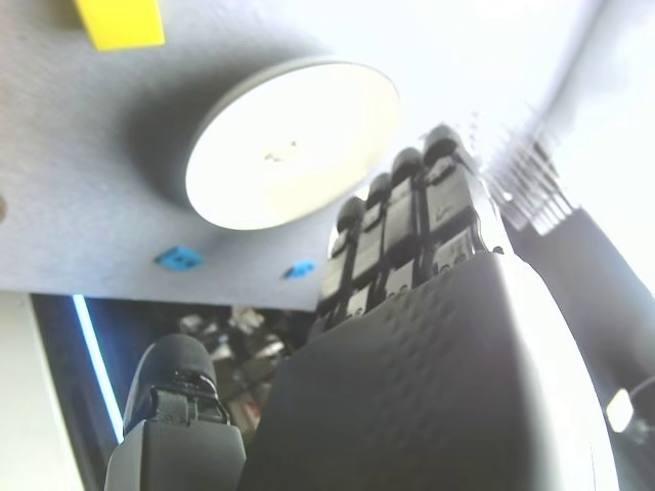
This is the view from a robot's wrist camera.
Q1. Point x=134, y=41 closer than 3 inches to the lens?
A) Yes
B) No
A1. B

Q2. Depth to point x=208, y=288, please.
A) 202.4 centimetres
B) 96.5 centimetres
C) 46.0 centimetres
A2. C

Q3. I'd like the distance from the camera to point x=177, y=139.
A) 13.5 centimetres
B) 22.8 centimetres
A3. B

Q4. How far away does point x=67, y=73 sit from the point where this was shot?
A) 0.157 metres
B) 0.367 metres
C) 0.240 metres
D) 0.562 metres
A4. A

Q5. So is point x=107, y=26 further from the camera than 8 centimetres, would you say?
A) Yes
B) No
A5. A

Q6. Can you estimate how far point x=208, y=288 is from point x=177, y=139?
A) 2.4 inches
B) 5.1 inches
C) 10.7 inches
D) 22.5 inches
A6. C

